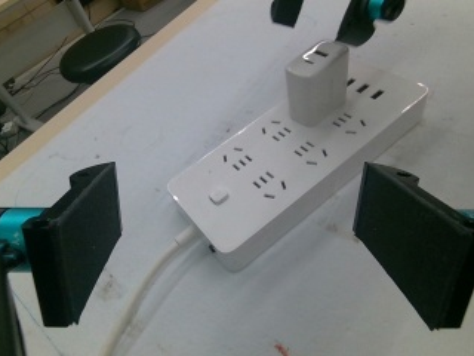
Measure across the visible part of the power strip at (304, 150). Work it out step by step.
Physical size ~ 9.1 cm
Endpoints: (273, 108), (336, 192)
Size in pixels = sqrt((336 - 273)**2 + (192 - 108)**2) = 105 px
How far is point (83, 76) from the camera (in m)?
1.074
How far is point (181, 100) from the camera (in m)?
0.386
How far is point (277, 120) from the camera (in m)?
0.277
